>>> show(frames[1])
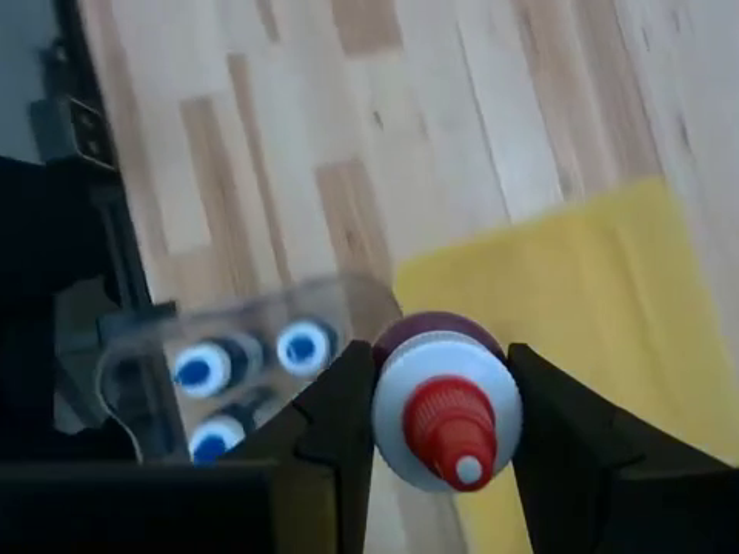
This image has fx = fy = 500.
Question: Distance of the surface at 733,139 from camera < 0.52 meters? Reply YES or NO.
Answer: YES.

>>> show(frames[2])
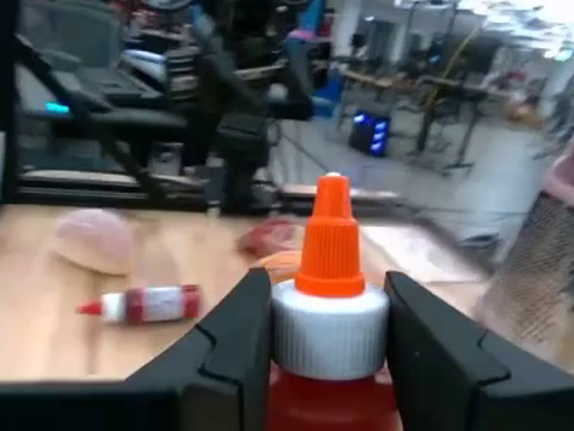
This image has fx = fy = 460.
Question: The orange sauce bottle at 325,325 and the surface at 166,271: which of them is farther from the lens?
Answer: The surface at 166,271 sits farther back.

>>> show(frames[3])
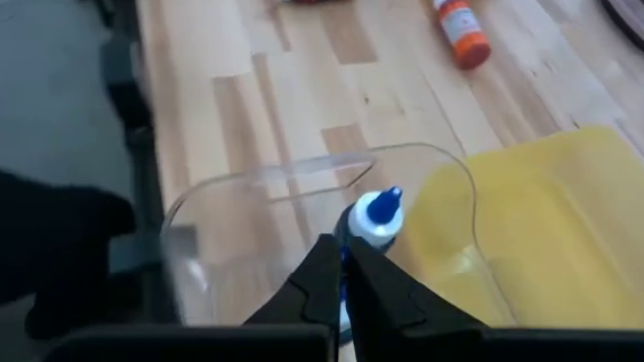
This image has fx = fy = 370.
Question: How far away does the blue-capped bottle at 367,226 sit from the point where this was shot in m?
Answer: About 0.194 meters.

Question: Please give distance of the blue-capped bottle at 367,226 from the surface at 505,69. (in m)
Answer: About 0.334 meters.

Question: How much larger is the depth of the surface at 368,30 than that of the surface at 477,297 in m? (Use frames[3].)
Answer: Roughly 0.127 meters.

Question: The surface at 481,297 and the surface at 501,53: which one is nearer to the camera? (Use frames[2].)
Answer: The surface at 481,297 is the nearer one.

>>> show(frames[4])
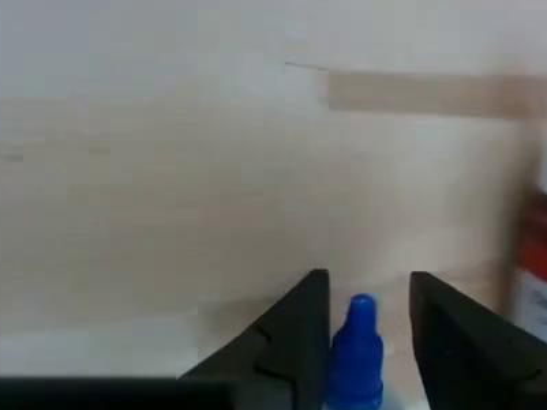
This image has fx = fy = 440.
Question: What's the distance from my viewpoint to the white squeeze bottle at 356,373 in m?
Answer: Around 0.097 meters.

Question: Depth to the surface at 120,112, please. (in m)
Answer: Close to 0.084 meters.

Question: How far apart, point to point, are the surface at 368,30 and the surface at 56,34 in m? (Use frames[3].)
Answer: They're about 1.489 meters apart.

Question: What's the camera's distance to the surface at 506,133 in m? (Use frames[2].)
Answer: 5.284 meters, roughly.

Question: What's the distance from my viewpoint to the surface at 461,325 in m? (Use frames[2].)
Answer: Roughly 0.078 meters.

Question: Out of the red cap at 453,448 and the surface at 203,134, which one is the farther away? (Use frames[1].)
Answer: The farther one is the surface at 203,134.

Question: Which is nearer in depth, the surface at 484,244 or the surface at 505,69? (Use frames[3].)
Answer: Pretty sure it's the surface at 484,244.

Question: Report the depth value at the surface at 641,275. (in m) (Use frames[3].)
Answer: Depth: 0.330 meters.

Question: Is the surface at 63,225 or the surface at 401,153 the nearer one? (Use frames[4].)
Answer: The surface at 63,225 is nearer the lens.

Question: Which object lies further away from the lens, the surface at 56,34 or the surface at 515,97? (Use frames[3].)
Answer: The surface at 56,34 is the more distant one.

